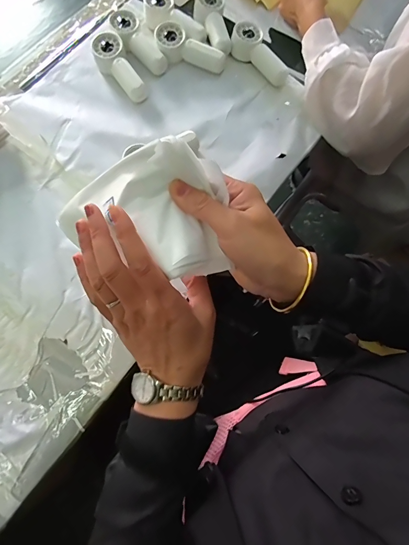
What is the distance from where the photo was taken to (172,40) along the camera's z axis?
1.664ft

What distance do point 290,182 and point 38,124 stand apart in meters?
0.876

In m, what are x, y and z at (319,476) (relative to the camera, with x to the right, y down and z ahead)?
(0.074, 0.130, 0.212)

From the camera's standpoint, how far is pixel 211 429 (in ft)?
1.171

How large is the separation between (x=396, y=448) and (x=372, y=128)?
400 mm

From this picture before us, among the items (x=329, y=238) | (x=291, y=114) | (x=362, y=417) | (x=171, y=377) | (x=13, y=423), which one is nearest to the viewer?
(x=362, y=417)

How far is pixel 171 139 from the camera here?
25.7cm

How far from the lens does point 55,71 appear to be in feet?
1.691

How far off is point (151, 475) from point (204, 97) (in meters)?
0.500

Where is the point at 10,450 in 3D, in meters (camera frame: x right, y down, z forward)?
(-0.213, 0.195, 0.366)

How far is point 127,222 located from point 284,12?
1.682 ft

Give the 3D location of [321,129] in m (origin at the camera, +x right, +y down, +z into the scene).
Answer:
(0.177, -0.216, 0.503)

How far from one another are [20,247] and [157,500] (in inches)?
13.36

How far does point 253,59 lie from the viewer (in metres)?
0.519

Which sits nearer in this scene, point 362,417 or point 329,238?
point 362,417

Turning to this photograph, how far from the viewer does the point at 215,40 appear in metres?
0.520

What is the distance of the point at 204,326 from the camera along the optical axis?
313 millimetres

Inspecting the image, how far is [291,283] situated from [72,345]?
0.271 m

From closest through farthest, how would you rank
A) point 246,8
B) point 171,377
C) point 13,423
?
point 171,377 < point 13,423 < point 246,8

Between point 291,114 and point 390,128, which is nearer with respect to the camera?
point 390,128

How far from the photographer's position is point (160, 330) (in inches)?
11.21

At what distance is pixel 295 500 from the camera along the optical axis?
8.05 inches

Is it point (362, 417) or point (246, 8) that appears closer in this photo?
point (362, 417)
